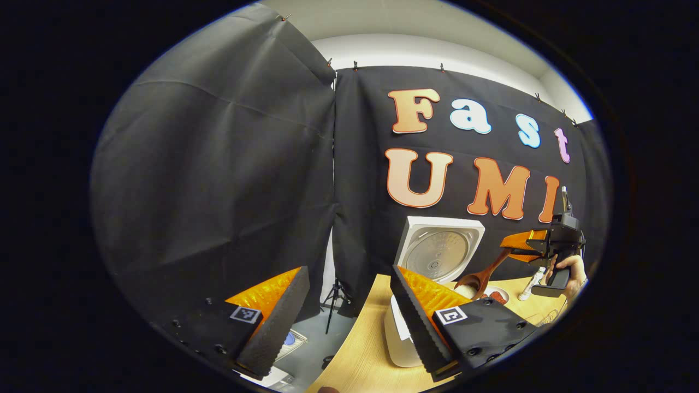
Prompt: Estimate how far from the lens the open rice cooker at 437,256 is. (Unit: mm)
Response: about 421 millimeters

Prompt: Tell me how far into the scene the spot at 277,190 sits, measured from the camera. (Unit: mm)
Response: about 555 millimeters

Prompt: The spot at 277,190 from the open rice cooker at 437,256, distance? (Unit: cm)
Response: about 55.1 centimeters

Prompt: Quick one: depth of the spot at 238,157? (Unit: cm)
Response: about 37.3 centimeters

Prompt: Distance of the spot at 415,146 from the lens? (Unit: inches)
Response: about 31.8 inches

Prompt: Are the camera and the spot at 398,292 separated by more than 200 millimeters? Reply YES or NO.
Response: NO

